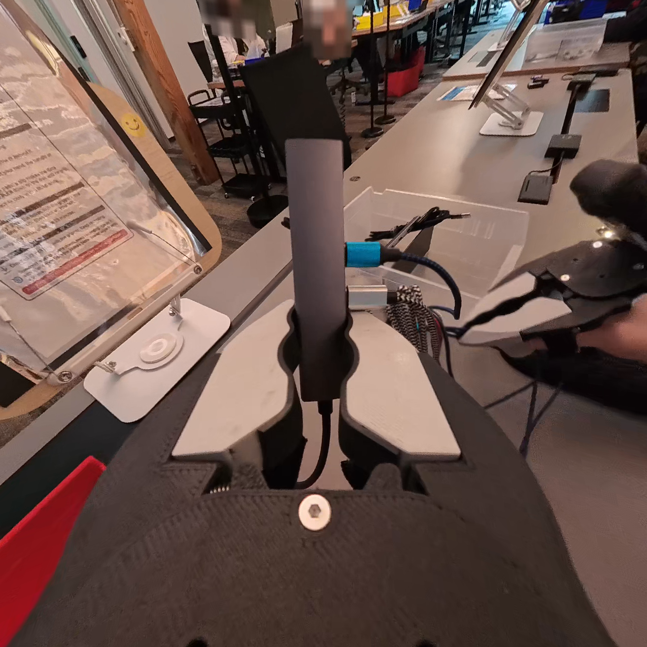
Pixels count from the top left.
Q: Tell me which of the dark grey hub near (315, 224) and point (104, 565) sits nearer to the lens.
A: Point (104, 565)
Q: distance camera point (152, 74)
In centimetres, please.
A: Around 217.4cm
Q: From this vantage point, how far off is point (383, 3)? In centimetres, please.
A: Around 305.9cm
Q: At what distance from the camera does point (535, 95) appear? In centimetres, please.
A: Around 110.7cm
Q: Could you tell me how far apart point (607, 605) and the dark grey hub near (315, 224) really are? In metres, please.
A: Around 0.384m
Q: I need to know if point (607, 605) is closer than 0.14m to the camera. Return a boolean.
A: False
